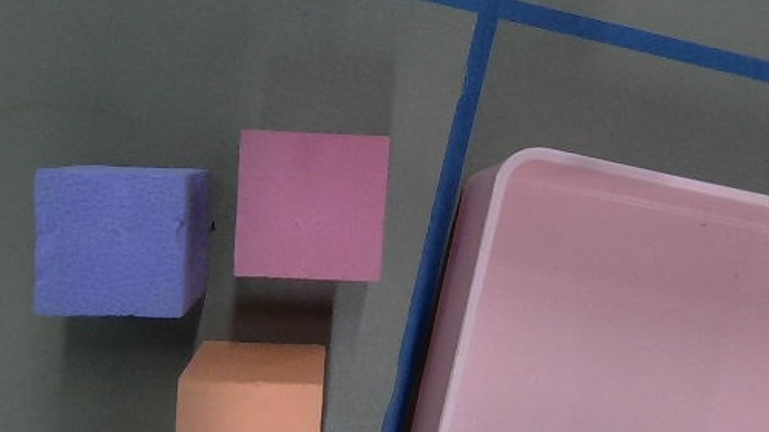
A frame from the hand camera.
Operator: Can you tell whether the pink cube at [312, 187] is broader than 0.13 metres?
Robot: No
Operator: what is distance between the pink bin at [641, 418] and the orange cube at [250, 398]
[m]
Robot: About 0.202 metres
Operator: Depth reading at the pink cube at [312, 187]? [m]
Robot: About 0.287 metres
